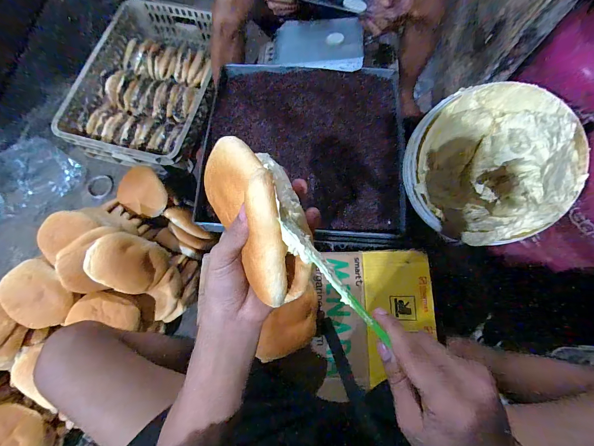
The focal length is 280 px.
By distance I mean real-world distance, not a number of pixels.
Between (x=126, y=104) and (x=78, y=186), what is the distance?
348 millimetres

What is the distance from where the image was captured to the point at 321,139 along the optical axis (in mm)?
675

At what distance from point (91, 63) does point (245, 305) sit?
1.209m

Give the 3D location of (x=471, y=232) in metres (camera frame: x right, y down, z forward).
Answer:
(0.326, 0.017, 0.527)

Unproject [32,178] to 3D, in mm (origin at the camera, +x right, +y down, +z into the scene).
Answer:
(-972, -164, 1039)

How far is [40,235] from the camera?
73.1 centimetres

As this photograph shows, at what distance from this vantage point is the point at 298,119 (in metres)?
0.692

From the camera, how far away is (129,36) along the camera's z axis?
3.648 feet

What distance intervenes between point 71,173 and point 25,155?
0.678 feet

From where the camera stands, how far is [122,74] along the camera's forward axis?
106.3cm

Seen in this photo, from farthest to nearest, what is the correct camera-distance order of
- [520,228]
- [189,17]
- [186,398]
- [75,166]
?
[189,17]
[75,166]
[520,228]
[186,398]

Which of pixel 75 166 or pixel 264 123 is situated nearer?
pixel 264 123

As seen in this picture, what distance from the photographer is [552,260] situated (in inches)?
26.74

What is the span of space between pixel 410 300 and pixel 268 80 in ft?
2.066

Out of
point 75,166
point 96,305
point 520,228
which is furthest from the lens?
point 75,166

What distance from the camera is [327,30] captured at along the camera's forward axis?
797 mm

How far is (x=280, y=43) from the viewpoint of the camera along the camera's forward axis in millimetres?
840

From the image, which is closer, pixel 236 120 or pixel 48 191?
pixel 236 120

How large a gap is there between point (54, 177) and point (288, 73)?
95.7cm

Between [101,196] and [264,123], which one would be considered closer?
[264,123]

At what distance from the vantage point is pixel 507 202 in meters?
0.484

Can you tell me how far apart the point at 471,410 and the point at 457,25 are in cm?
97.1

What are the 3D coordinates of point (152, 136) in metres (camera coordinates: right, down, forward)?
(-0.497, -0.299, 0.976)
